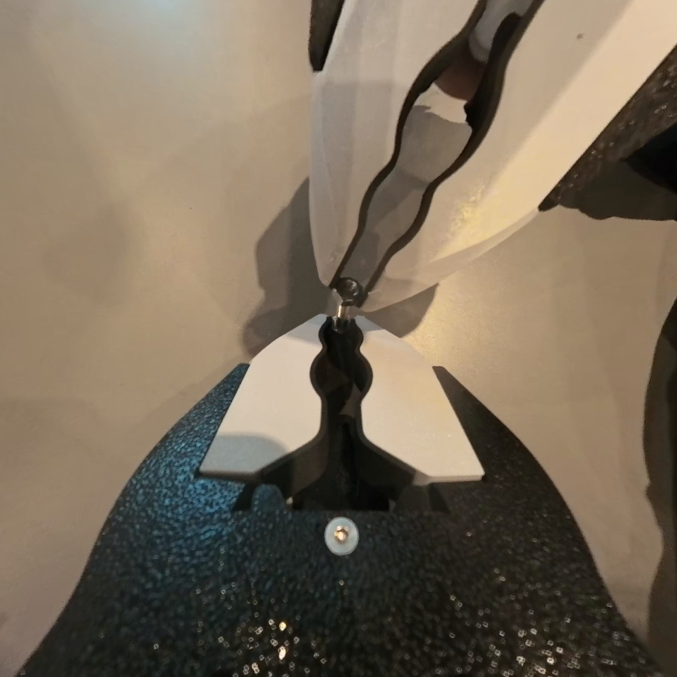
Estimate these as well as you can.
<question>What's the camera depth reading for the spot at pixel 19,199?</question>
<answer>About 15.2 centimetres.</answer>
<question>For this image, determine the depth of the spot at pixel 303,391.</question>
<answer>About 8.5 centimetres.</answer>
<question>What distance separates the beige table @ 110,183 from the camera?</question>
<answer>About 15.8 centimetres.</answer>
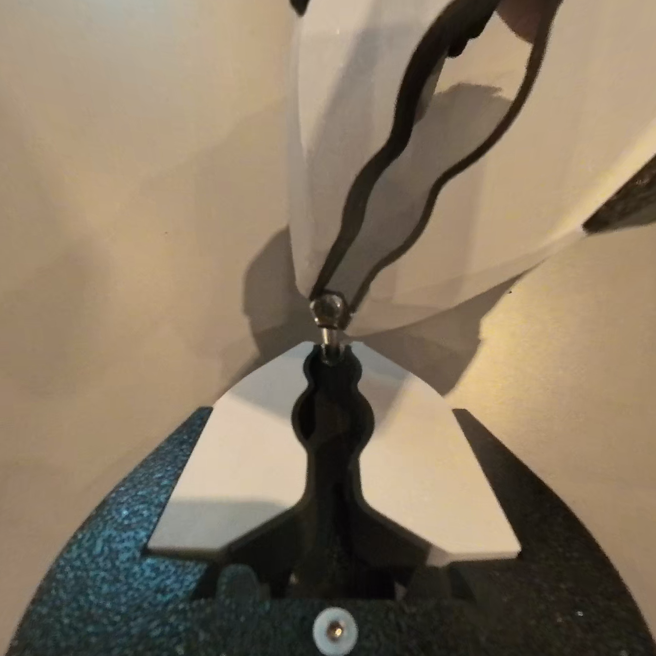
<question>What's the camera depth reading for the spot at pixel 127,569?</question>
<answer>About 5.6 centimetres.</answer>
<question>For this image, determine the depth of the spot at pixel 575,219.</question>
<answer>About 6.8 centimetres.</answer>
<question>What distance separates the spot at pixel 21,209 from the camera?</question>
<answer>About 17.5 centimetres.</answer>
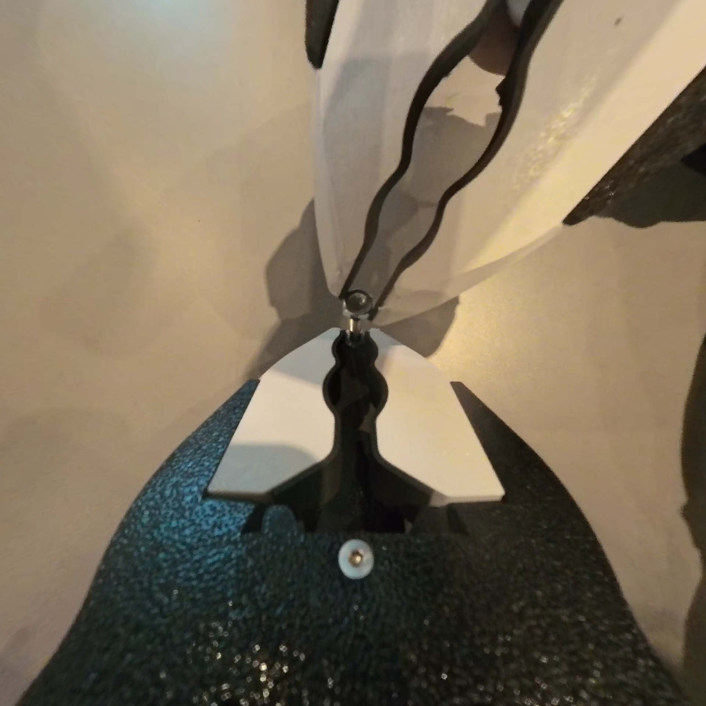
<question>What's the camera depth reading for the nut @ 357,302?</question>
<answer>About 10.4 centimetres.</answer>
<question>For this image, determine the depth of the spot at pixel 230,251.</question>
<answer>About 15.6 centimetres.</answer>
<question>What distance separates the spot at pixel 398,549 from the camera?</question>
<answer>About 5.1 centimetres.</answer>
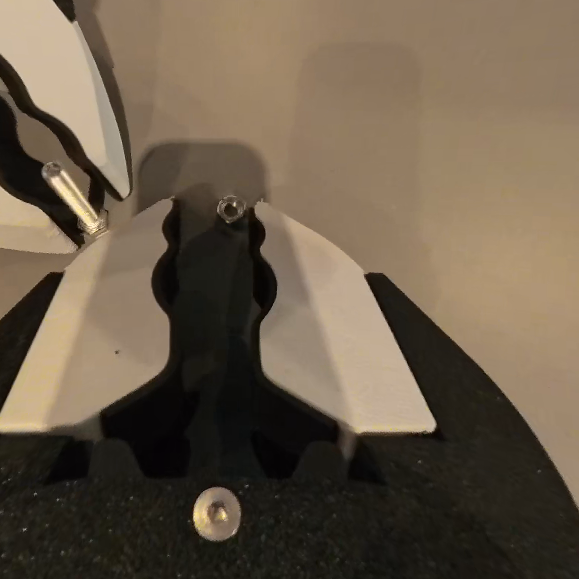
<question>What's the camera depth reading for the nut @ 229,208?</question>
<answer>About 14.3 centimetres.</answer>
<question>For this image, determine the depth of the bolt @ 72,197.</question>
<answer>About 10.3 centimetres.</answer>
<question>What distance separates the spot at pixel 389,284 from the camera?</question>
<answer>About 9.7 centimetres.</answer>
